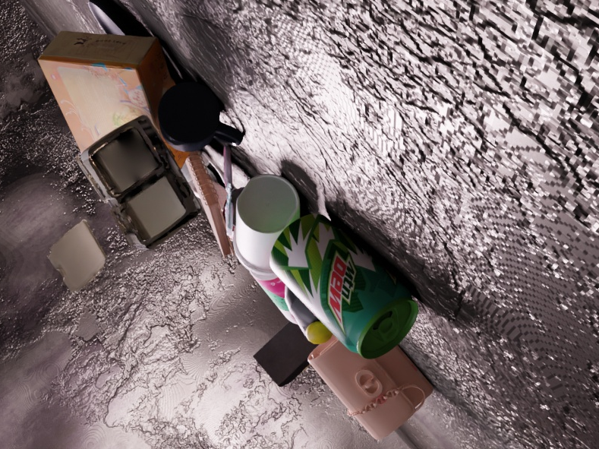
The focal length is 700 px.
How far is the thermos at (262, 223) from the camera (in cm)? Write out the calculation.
Edge pixels: (285, 178), (242, 258)
Actual size across the line of sight: about 11.5 cm
Size in the image = sqrt((285 - 242)^2 + (258 - 178)^2) = 91 px
Depth = focal length * actual size / size in the image = 700 * 11.5 / 91 = 88.5 cm
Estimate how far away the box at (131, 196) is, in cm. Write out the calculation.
Edge pixels: (48, 255), (183, 175)
Actual size across the line of sight: about 19.1 cm
Size in the image = sqrt((183 - 48)^2 + (255 - 175)^2) = 157 px
Depth = focal length * actual size / size in the image = 700 * 19.1 / 157 = 85.2 cm
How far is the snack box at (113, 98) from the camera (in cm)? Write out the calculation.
Edge pixels: (48, 83), (174, 83)
Actual size across the line of sight: about 16.6 cm
Size in the image = 174 - 48 = 126 px
Depth = focal length * actual size / size in the image = 700 * 16.6 / 126 = 92.2 cm
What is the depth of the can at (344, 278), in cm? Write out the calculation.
Edge pixels: (281, 232), (402, 340)
Actual size across the line of sight: about 16.5 cm
Size in the image = sqrt((402 - 281)^2 + (340 - 232)^2) = 162 px
Depth = focal length * actual size / size in the image = 700 * 16.5 / 162 = 71.3 cm
